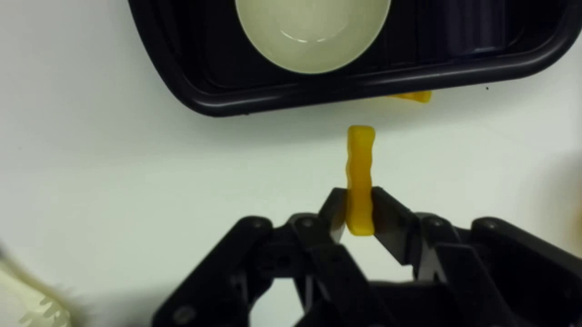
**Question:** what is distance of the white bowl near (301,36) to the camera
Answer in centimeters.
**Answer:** 21 centimeters.

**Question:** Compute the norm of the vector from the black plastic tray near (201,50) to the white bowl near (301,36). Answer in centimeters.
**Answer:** 7 centimeters.

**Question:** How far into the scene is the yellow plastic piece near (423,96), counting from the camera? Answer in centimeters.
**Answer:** 21 centimeters.

